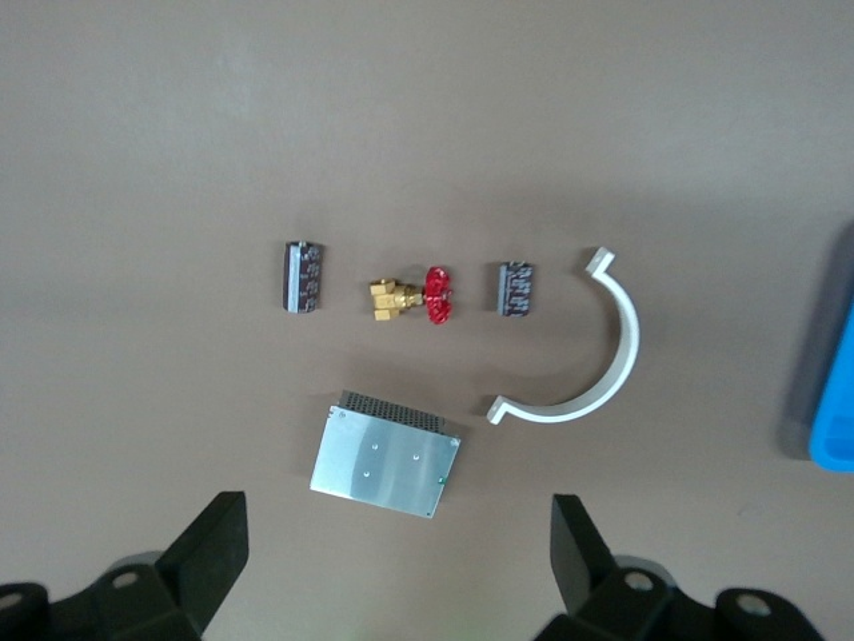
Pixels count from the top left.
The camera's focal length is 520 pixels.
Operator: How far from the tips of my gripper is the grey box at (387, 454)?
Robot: 35.1 cm.
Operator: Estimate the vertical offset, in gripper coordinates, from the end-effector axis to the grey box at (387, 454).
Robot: 9.4 cm down.
